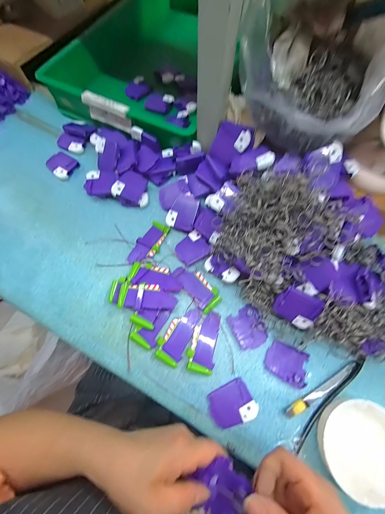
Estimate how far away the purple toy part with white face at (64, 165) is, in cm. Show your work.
Opposite edges: (51, 156), (72, 174)
True size across the view ≈ 5.6 cm
Size in pixels = √((72 - 51)² + (174 - 156)²) = 28 px
Focal length ≈ 220 px
Depth = focal length · true size / size in pixels = 220 · 5.6 / 28 = 44.0 cm
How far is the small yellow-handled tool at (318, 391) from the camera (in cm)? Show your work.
Opposite edges: (285, 415), (356, 364)
True size across the view ≈ 12.6 cm
Size in pixels = √((356 - 285)² + (415 - 364)²) = 87 px
Depth = focal length · true size / size in pixels = 220 · 12.6 / 87 = 31.9 cm
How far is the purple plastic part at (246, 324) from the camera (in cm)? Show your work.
Opposite edges: (239, 309), (259, 346)
True size across the view ≈ 6.7 cm
Size in pixels = √((259 - 239)² + (346 - 309)²) = 42 px
Depth = focal length · true size / size in pixels = 220 · 6.7 / 42 = 35.1 cm
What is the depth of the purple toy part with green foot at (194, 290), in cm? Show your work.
Opposite edges: (178, 267), (214, 307)
True size across the view ≈ 9.1 cm
Size in pixels = √((214 - 178)² + (307 - 267)²) = 54 px
Depth = focal length · true size / size in pixels = 220 · 9.1 / 54 = 37.1 cm
